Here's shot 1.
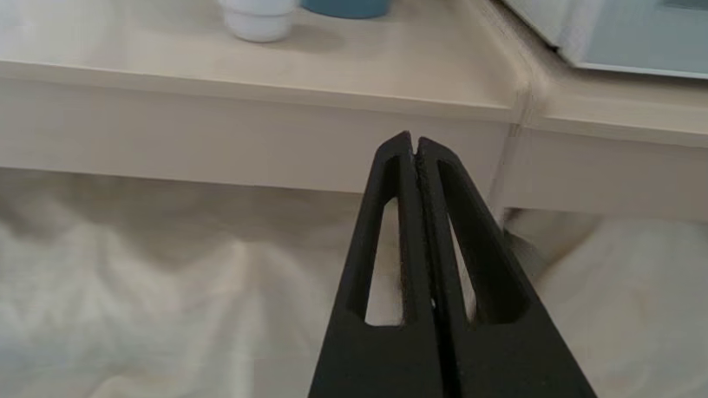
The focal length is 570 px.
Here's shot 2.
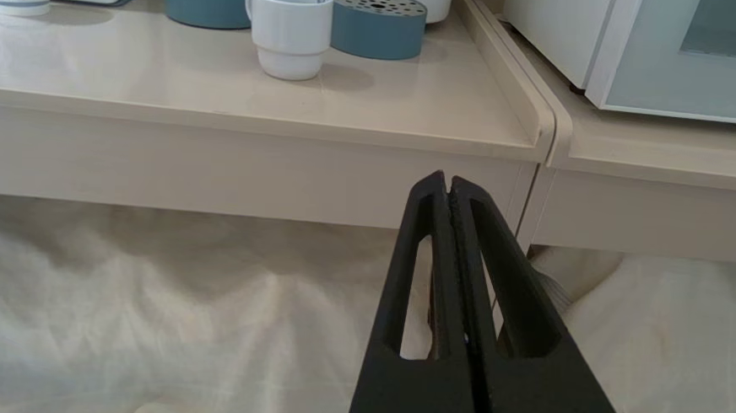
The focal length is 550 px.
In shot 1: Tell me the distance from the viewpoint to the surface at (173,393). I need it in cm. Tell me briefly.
It's roughly 74.2 centimetres from the lens.
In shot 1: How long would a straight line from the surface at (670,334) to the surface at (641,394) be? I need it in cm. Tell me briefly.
Approximately 10.0 centimetres.
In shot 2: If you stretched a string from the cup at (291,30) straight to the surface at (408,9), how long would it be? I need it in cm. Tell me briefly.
Looks like 19.8 centimetres.
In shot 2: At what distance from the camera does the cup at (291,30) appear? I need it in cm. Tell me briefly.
Approximately 50.7 centimetres.
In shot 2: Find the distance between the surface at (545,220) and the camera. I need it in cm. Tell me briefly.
The camera is 52.7 centimetres from the surface at (545,220).
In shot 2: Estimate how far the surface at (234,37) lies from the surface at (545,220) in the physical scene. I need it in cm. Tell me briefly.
I get 39.2 centimetres.
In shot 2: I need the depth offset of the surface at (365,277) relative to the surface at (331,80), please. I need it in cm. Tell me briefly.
Roughly 20.3 centimetres farther from the camera.
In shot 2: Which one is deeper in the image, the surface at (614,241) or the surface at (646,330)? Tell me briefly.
The surface at (646,330) is deeper.
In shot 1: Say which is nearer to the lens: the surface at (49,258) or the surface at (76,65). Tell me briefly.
The surface at (76,65) is closer to the camera.
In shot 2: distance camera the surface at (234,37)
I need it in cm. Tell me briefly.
Looks like 62.9 centimetres.
